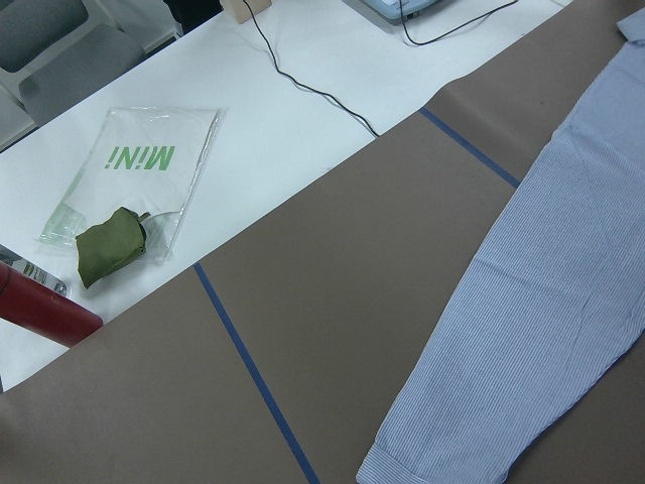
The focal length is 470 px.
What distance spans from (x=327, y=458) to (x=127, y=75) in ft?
3.267

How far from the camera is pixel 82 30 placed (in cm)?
191.1

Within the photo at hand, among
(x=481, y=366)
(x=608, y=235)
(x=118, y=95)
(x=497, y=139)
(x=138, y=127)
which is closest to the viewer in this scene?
(x=481, y=366)

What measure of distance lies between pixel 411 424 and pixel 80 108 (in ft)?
3.370

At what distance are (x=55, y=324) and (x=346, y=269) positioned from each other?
1.382ft

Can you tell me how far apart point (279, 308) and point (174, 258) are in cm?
29.7

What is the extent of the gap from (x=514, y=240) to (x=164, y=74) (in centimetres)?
87.5

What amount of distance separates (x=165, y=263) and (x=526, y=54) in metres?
0.662

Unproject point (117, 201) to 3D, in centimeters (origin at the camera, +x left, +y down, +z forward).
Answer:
(39.7, -8.4, 90.6)

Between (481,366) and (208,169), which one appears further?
(208,169)

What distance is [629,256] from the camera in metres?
0.515

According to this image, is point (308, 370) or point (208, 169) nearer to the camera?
point (308, 370)

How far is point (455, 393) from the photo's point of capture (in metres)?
0.490

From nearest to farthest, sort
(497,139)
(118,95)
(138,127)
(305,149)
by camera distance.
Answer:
(497,139), (305,149), (138,127), (118,95)

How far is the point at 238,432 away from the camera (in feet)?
1.729

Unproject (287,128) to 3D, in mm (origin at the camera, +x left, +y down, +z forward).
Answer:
(67, -222, 895)

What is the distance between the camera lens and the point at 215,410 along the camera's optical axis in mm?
546

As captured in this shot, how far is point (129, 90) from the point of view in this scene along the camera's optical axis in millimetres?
1077

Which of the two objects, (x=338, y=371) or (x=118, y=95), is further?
(x=118, y=95)

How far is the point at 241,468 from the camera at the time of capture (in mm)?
507

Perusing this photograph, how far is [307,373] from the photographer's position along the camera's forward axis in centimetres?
54.1

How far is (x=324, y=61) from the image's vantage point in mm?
965

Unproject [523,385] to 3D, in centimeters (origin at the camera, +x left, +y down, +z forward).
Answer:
(-20.5, 14.4, 47.8)
